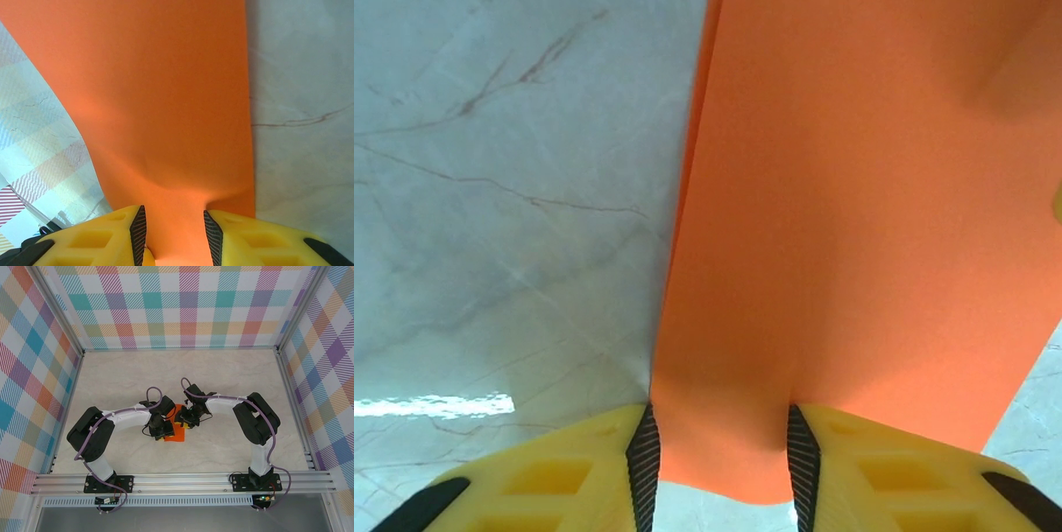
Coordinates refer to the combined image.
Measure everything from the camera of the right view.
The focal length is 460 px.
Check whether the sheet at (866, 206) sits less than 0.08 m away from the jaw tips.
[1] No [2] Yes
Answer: 2
